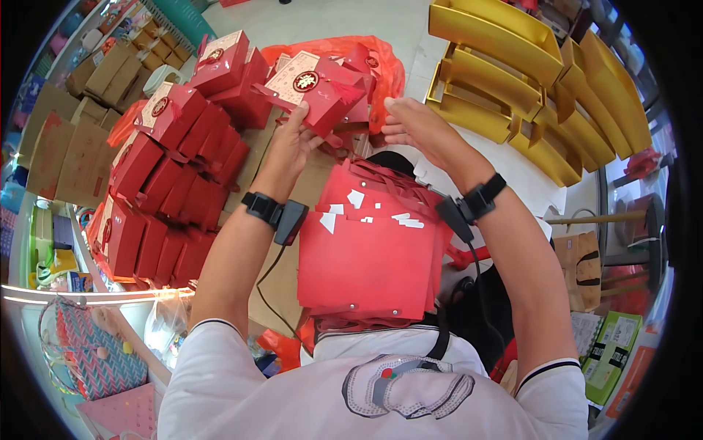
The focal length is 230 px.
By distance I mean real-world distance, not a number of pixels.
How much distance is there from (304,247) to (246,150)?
416 millimetres

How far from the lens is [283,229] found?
330mm

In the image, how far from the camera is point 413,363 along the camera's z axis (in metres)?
0.24

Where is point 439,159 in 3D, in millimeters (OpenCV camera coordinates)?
(133, -76, 267)

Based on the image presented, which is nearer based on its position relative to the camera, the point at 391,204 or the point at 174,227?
the point at 391,204

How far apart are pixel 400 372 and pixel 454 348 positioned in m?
0.12

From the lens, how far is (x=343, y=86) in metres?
0.35

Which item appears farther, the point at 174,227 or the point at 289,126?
the point at 174,227

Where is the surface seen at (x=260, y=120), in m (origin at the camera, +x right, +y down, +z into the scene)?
(-0.239, -0.303, 0.624)

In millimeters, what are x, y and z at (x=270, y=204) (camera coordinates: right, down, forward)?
(-101, -21, 326)

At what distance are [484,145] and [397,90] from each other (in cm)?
48.7

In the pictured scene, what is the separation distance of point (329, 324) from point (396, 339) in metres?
0.13

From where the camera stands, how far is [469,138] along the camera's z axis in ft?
1.17

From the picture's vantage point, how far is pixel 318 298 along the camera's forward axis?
379mm

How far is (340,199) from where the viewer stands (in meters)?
0.40

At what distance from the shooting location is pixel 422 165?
0.37 m

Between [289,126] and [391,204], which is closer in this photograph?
[289,126]

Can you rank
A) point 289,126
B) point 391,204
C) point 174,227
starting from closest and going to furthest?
point 289,126 < point 391,204 < point 174,227

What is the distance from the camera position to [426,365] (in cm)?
24.1

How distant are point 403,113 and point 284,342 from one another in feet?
2.33

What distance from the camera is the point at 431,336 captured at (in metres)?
0.30

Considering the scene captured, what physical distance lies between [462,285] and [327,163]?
2.111 feet

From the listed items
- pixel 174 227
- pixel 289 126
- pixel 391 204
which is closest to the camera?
pixel 289 126
